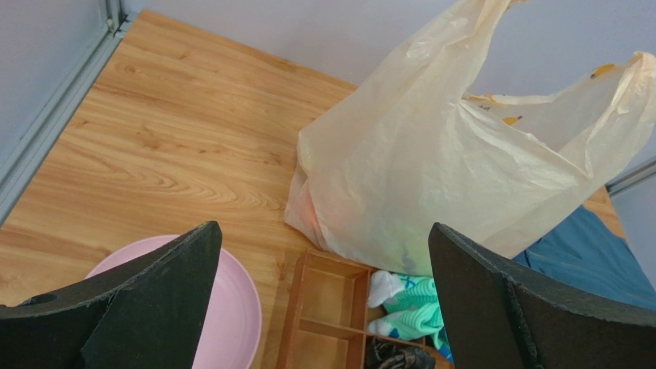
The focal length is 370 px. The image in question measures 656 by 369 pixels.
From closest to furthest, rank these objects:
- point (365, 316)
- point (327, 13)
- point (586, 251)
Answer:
point (365, 316)
point (327, 13)
point (586, 251)

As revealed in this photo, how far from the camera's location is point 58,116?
1.673 feet

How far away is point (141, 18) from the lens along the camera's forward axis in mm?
642

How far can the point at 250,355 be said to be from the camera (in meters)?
0.408

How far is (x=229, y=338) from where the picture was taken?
1.395ft

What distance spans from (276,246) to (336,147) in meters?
0.176

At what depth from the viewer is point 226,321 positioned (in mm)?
435

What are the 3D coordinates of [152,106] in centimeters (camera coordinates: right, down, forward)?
(-26.8, -11.9, 56.0)

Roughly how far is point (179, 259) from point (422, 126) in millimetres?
289

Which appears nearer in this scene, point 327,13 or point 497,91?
point 327,13

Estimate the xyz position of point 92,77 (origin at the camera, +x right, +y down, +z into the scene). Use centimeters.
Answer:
(-36.3, -16.4, 56.4)

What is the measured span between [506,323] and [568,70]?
776 mm

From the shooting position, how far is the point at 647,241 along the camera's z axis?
850mm

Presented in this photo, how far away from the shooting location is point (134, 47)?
60.4cm

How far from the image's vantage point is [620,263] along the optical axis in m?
0.715

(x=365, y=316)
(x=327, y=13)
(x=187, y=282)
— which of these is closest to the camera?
(x=187, y=282)

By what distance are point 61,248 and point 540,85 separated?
2.737 feet

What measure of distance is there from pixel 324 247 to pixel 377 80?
23.9 centimetres

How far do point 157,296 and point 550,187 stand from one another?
1.241 feet

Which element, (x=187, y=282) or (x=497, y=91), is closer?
(x=187, y=282)

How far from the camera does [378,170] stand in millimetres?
398

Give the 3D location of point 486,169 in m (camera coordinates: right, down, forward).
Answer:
(0.154, -0.014, 0.360)
